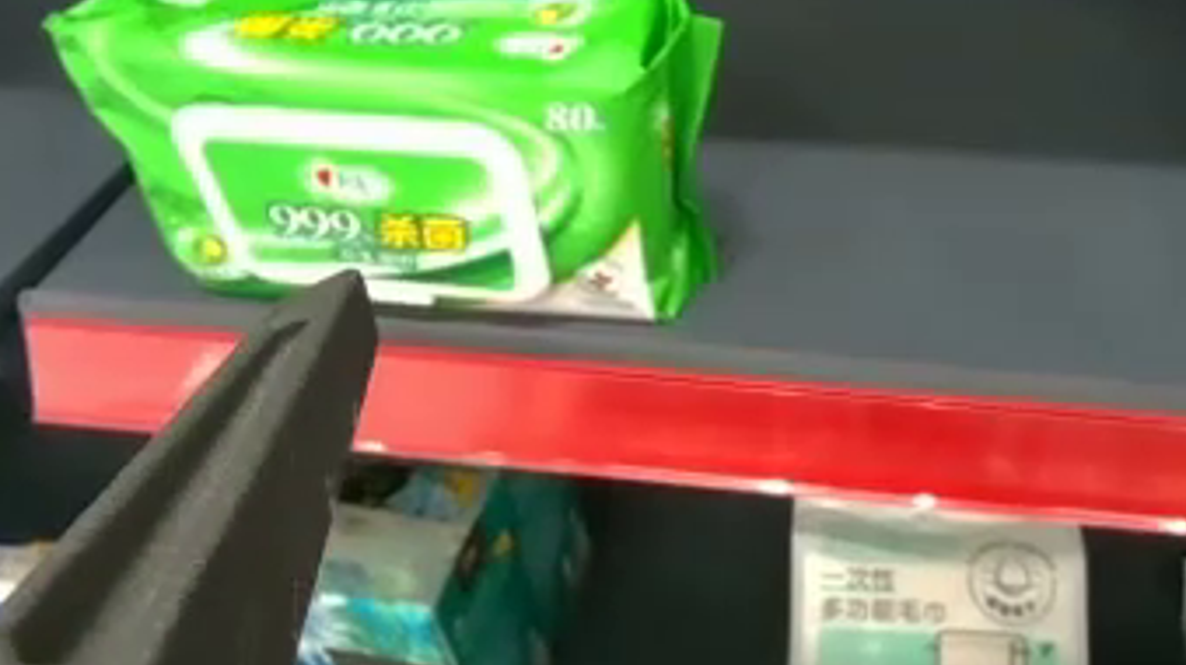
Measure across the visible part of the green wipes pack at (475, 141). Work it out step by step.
Real size ≈ 19.3 cm
Endpoints: (115, 137), (699, 145)
Size in the image = sqrt((699 - 115)^2 + (145 - 137)^2) = 584 px
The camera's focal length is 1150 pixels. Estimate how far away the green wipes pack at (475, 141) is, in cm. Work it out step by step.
Depth = focal length * real size / size in the image = 1150 * 19.3 / 584 = 38.0 cm
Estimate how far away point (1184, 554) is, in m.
0.820
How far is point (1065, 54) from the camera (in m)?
0.534
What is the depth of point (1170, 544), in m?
0.829
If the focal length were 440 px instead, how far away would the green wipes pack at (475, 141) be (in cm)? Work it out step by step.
Depth = focal length * real size / size in the image = 440 * 19.3 / 584 = 14.5 cm
